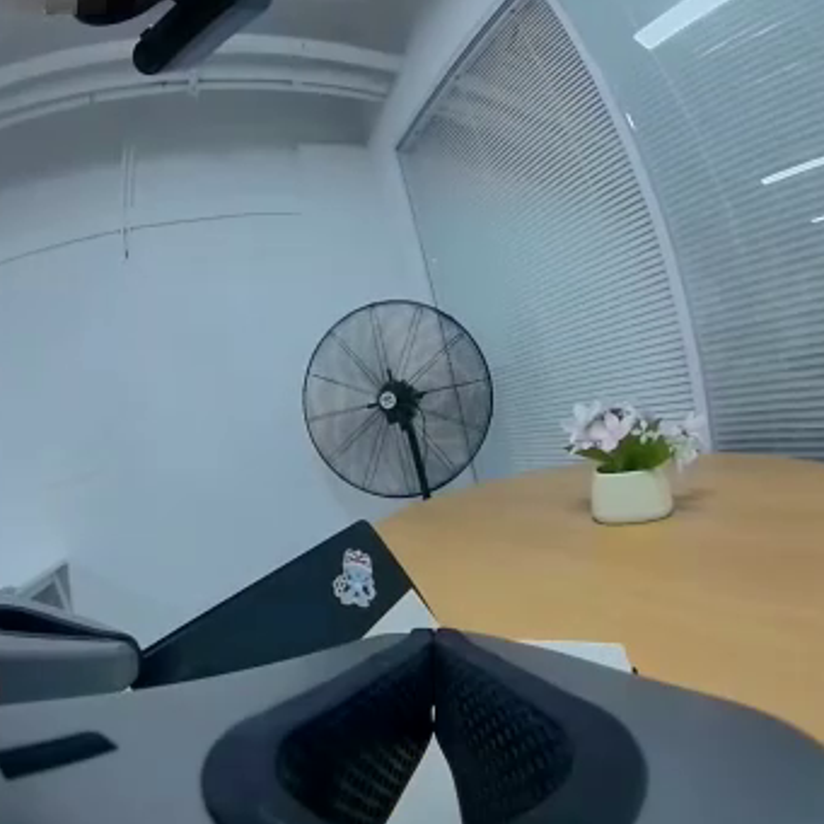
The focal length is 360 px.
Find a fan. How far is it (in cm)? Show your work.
Pixel: (397, 387)
Opposite edges: (305, 398), (491, 398)
Size in pixels = 491 − 305 = 186 px
True size ≈ 73.7 cm
Depth = focal length × true size / size in pixels = 360 × 73.7 / 186 = 142.6 cm
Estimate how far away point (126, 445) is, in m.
1.251
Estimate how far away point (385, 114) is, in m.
1.600
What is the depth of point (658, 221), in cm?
75.9
